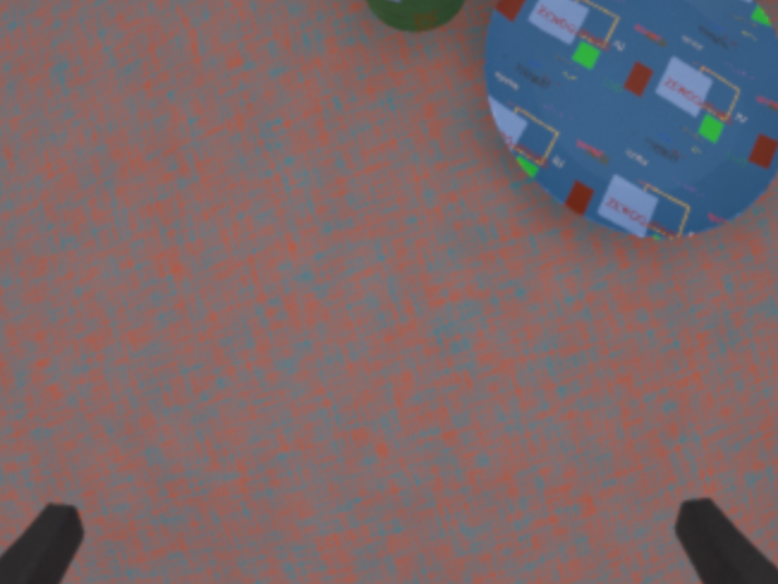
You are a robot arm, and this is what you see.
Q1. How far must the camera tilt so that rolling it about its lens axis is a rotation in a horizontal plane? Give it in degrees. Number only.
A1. 6

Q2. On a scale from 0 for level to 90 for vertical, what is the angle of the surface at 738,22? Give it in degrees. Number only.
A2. 25

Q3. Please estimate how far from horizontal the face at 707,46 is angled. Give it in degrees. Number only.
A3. 0

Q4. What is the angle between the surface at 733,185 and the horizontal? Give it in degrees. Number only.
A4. 26

